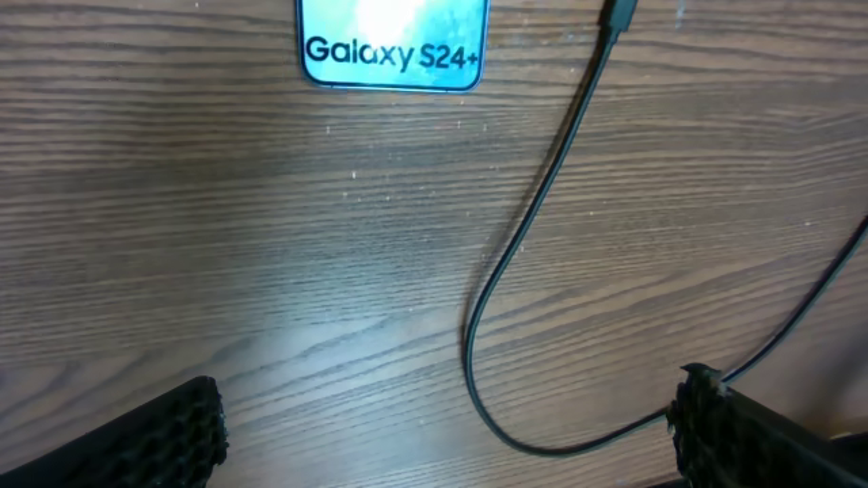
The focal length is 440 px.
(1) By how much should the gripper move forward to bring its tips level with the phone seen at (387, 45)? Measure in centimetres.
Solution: 12.2 centimetres forward.
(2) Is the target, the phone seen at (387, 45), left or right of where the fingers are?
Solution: I'm going with left.
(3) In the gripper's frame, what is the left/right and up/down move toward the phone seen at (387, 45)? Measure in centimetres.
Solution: Move the gripper 1.9 centimetres left and 6.7 centimetres up.
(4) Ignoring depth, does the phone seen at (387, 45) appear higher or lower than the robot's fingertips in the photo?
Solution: The phone seen at (387, 45) is higher in the photo.
